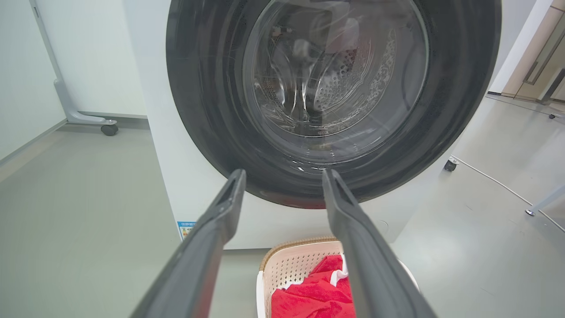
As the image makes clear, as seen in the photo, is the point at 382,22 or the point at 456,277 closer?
the point at 382,22

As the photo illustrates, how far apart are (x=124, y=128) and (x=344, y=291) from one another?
3.909ft

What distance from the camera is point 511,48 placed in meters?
0.324

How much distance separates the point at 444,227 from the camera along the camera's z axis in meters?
0.859

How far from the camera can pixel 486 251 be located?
2.588 feet

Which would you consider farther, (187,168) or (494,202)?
(494,202)

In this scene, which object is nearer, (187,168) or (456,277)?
(187,168)

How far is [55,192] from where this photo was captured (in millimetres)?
677

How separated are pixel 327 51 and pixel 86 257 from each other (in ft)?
2.456

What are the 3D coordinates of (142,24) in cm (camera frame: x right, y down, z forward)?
(-18.7, -19.4, 27.5)

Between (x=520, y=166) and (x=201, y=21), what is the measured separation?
2.023 metres

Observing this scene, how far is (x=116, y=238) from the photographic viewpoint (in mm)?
594

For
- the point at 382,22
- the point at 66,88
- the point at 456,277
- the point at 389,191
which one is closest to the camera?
the point at 382,22

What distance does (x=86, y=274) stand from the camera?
499 millimetres

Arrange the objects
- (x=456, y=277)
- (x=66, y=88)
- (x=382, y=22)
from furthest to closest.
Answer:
(x=66, y=88) → (x=456, y=277) → (x=382, y=22)

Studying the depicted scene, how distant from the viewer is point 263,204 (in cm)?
48.6

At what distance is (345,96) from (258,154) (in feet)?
0.664

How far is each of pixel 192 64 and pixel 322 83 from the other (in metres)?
0.222

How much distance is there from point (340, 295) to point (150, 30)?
22.80 inches

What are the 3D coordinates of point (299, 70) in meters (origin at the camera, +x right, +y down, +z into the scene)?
(0.028, -0.171, 0.371)

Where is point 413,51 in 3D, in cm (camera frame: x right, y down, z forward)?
(21.2, -19.0, 33.8)

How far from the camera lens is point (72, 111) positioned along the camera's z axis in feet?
3.187

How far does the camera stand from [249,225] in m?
0.527
